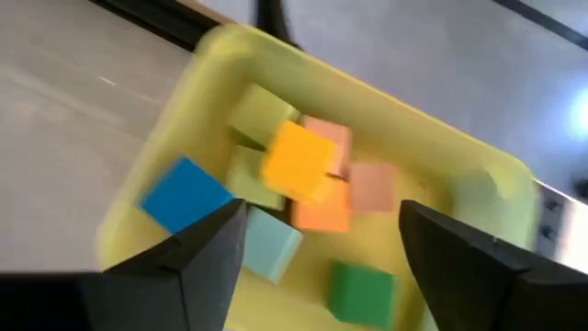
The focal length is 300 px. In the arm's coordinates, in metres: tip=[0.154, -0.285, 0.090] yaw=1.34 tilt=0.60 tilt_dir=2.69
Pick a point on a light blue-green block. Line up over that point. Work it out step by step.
Light blue-green block: pixel (272, 239)
Going straight down, the gripper lands at: (299, 221)
Error right in the picture ≈ -0.014 m
Error up in the picture ≈ -0.010 m
Picture right, in the arm's axes = (cos(yaw), sin(yaw)) = (cos(1.34), sin(1.34)) = (0.229, 0.973)
Picture up, in the arm's axes = (-sin(yaw), cos(yaw)) = (-0.973, 0.229)
Move = error right × picture right + error up × picture up = -0.014 × (0.229, 0.973) + (-0.010) × (-0.973, 0.229) = (0.007, -0.016) m
Goal = tip + move = (0.154, -0.285) + (0.007, -0.016) = (0.161, -0.301) m
Length of the move = √(0.007² + (-0.016)²) = 0.017 m
Lined up to begin with (within 0.02 m)? 0.017 < 0.02, so yes
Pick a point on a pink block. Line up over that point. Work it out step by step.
Pink block: pixel (370, 175)
Going straight down, the gripper lands at: (299, 221)
Error right in the picture ≈ 0.043 m
Error up in the picture ≈ 0.028 m
Picture right, in the arm's axes = (cos(yaw), sin(yaw)) = (cos(1.34), sin(1.34)) = (0.229, 0.973)
Picture up, in the arm's axes = (-sin(yaw), cos(yaw)) = (-0.973, 0.229)
Move = error right × picture right + error up × picture up = 0.043 × (0.229, 0.973) + 0.028 × (-0.973, 0.229) = (-0.017, 0.048) m
Goal = tip + move = (0.154, -0.285) + (-0.017, 0.048) = (0.137, -0.237) m
Length of the move = √((-0.017)² + 0.048²) = 0.051 m
Lined up to begin with (within 0.02 m)? 0.051 ≥ 0.02, so no
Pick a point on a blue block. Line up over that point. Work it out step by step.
Blue block: pixel (188, 194)
Going straight down, the gripper lands at: (299, 221)
Error right in the picture ≈ -0.053 m
Error up in the picture ≈ 0.010 m
Picture right, in the arm's axes = (cos(yaw), sin(yaw)) = (cos(1.34), sin(1.34)) = (0.229, 0.973)
Picture up, in the arm's axes = (-sin(yaw), cos(yaw)) = (-0.973, 0.229)
Move = error right × picture right + error up × picture up = -0.053 × (0.229, 0.973) + 0.010 × (-0.973, 0.229) = (-0.022, -0.049) m
Goal = tip + move = (0.154, -0.285) + (-0.022, -0.049) = (0.132, -0.334) m
Length of the move = √((-0.022)² + (-0.049)²) = 0.054 m
Lined up to begin with (within 0.02 m)? 0.054 ≥ 0.02, so no
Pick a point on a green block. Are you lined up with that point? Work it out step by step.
Green block: pixel (362, 285)
Going straight down, the gripper lands at: (299, 221)
Error right in the picture ≈ 0.039 m
Error up in the picture ≈ -0.035 m
Picture right, in the arm's axes = (cos(yaw), sin(yaw)) = (cos(1.34), sin(1.34)) = (0.229, 0.973)
Picture up, in the arm's axes = (-sin(yaw), cos(yaw)) = (-0.973, 0.229)
Move = error right × picture right + error up × picture up = 0.039 × (0.229, 0.973) + (-0.035) × (-0.973, 0.229) = (0.043, 0.030) m
Goal = tip + move = (0.154, -0.285) + (0.043, 0.030) = (0.197, -0.255) m
Length of the move = √(0.043² + 0.030²) = 0.052 m
Lined up (within 0.02 m)? 0.052 ≥ 0.02, so no
